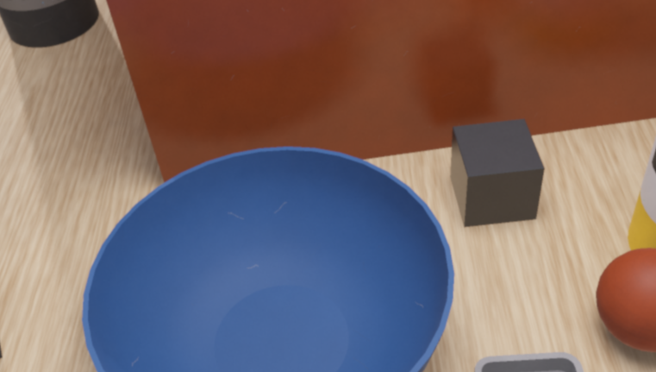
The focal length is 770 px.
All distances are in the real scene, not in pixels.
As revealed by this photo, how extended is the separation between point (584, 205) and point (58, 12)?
48.1 cm

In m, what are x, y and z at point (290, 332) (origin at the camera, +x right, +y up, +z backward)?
(-0.023, -0.088, -0.458)

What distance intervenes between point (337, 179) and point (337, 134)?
7.3cm

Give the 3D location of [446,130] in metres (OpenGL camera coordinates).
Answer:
(0.086, 0.040, -0.556)

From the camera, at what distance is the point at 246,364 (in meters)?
0.445

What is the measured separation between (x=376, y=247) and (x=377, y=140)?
0.109m

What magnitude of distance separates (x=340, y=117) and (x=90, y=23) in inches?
12.49

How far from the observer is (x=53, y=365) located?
45.9cm

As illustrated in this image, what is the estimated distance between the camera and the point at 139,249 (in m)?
0.456

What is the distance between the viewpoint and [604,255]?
1.597ft

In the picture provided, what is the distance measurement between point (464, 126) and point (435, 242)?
0.379 ft

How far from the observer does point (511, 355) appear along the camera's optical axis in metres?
0.423

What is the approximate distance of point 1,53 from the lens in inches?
27.74

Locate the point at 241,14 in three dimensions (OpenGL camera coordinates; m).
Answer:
(-0.053, 0.105, -0.468)

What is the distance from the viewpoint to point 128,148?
59.6 centimetres

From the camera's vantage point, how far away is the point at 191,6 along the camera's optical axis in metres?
0.460

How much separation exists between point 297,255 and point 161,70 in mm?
147

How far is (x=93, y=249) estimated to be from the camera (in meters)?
0.523
